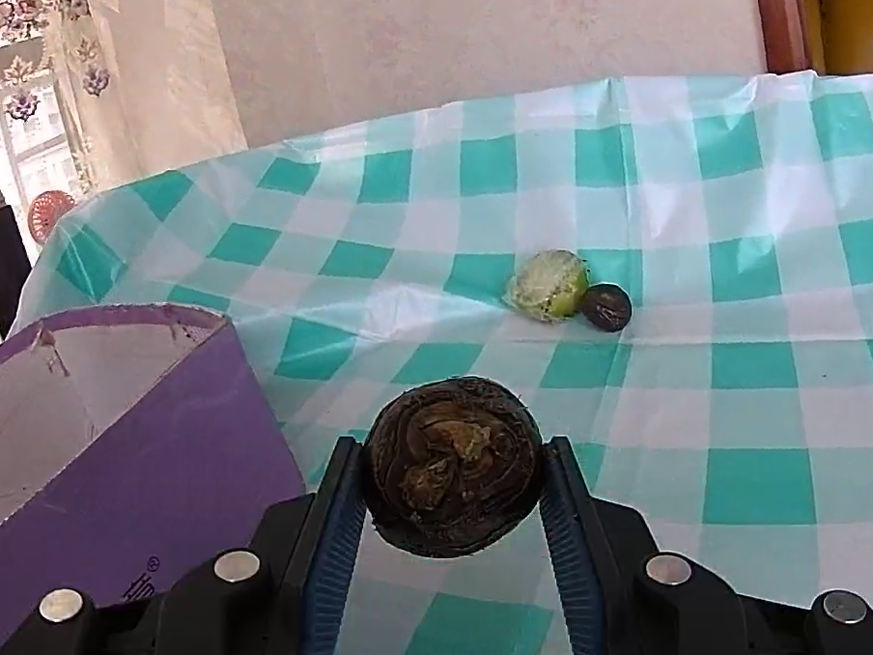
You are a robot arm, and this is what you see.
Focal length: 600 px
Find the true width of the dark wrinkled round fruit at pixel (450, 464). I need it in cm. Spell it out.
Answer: three centimetres
